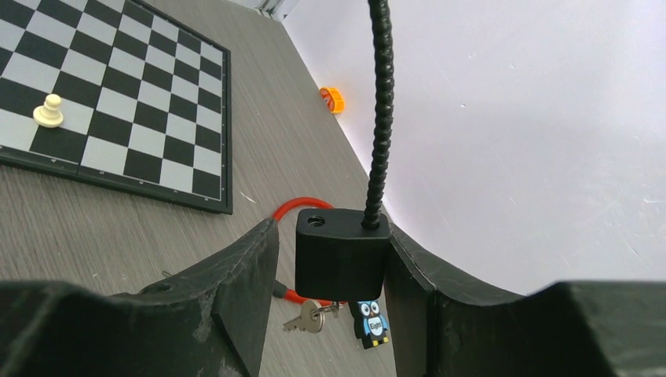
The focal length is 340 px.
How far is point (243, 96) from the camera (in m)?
0.566
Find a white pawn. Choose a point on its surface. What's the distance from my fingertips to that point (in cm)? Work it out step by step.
Where the fingertips would meet: pixel (327, 228), depth ≈ 14.9 cm
White pawn: pixel (47, 115), depth ≈ 30.6 cm
Forward = object depth - fingertip depth = 30.6 - 14.9 = 15.7 cm
Right of the fingertips ≈ -25.9 cm
Down from the fingertips ≈ -8.4 cm
Straight-line distance = √(forward² + right² + down²) = √(15.7² + (-25.9)² + (-8.4)²) = 31.4 cm
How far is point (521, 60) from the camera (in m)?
0.574
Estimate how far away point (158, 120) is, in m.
0.399
